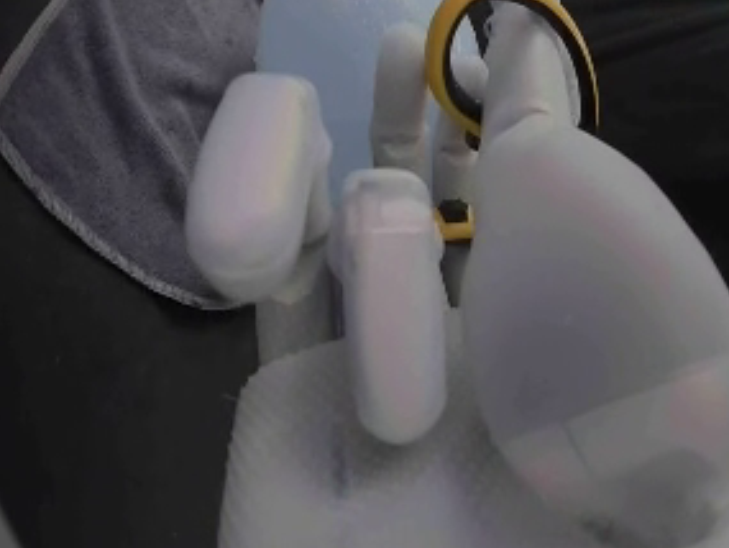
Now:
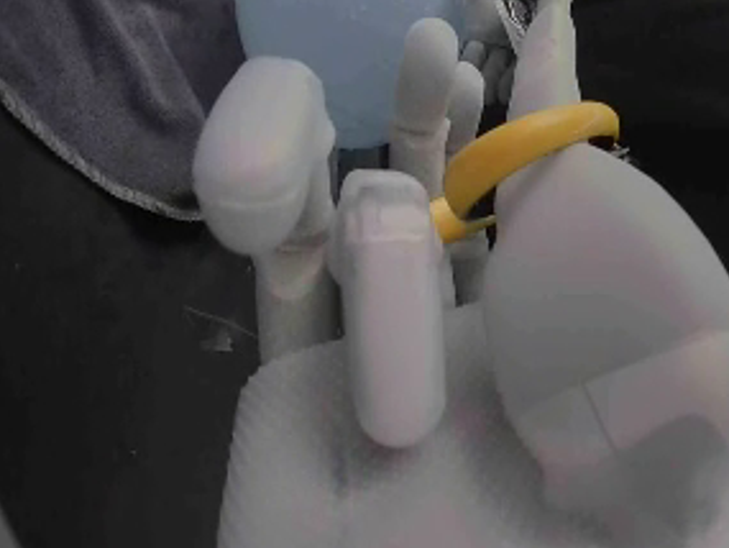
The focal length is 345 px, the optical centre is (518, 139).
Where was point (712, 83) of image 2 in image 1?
[725, 131]
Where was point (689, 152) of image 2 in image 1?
[706, 204]
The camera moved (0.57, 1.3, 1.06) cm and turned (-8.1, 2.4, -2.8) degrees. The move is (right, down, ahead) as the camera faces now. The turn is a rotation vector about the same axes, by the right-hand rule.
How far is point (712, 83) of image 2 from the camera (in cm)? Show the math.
Match in image 1: (725, 131)
Lens distortion: too large to triangulate
Estimated depth ≈ 95.3 cm
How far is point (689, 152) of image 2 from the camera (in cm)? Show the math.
Match in image 1: (706, 204)
Lens distortion: too large to triangulate
Estimated depth ≈ 84.4 cm
